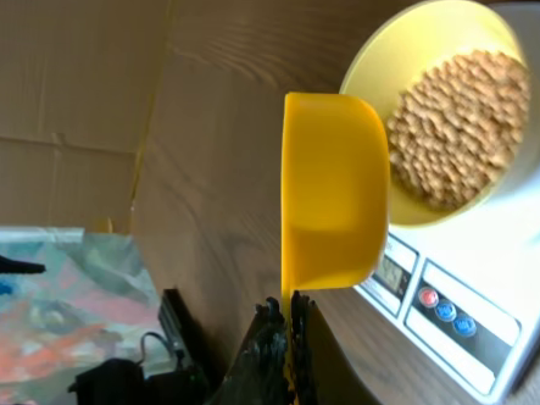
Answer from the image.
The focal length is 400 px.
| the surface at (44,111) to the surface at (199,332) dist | 57 centimeters |
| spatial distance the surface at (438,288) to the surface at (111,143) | 83 centimeters |
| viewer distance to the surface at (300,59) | 44 centimeters |
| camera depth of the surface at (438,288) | 26 centimeters |
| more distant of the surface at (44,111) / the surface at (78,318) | The surface at (78,318) |
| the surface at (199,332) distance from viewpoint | 61 centimeters |
